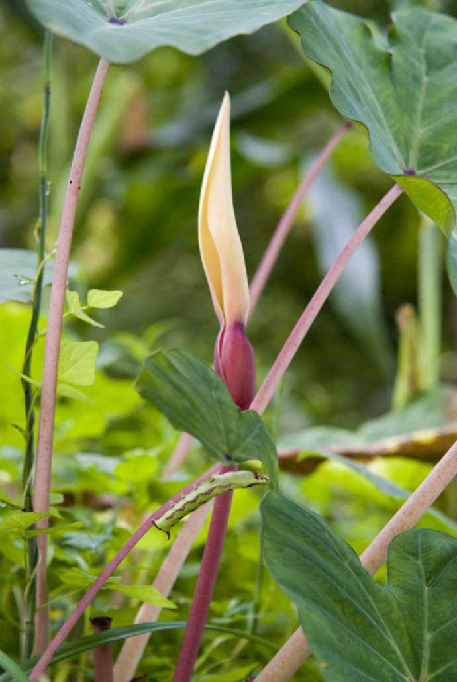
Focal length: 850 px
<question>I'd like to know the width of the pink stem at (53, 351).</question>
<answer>8 mm</answer>
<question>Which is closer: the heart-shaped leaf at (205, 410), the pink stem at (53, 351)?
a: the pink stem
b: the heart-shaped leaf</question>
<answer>b</answer>
